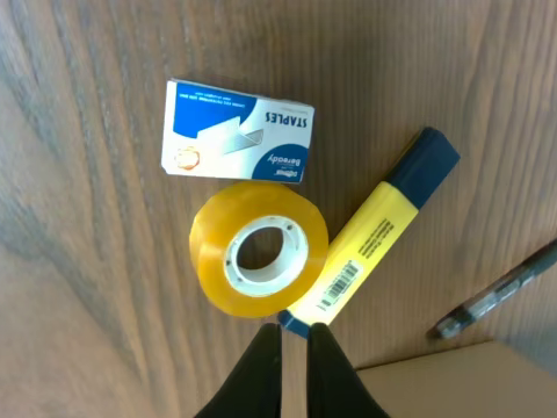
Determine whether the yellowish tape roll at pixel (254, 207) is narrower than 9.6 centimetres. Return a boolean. True
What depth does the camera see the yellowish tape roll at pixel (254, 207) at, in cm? Roughly 14.0 centimetres.
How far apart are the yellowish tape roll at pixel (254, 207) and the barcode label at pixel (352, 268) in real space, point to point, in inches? Roughly 2.4 inches.
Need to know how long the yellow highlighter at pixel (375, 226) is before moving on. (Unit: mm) Roughly 114 millimetres.
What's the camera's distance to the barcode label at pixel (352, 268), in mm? Roughly 174 millimetres.
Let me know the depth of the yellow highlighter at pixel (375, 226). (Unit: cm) Roughly 17.2 centimetres.
